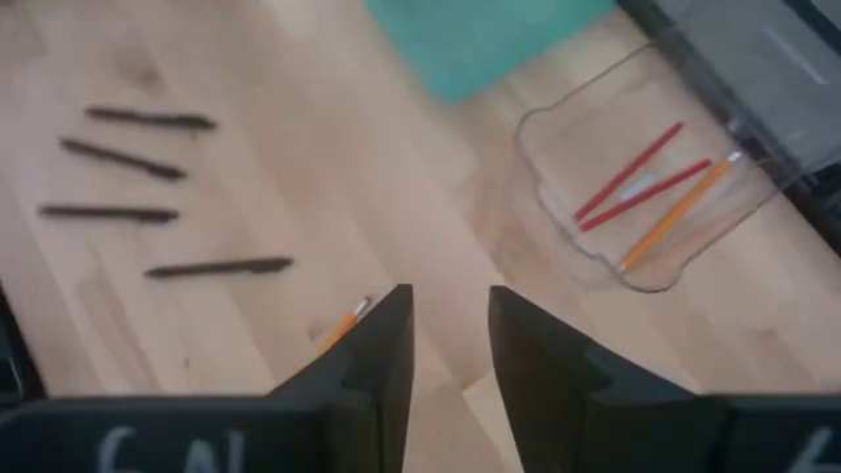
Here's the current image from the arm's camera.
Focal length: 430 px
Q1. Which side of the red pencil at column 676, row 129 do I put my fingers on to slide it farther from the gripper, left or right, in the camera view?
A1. left

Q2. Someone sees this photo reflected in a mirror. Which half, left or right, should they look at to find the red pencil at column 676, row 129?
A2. left

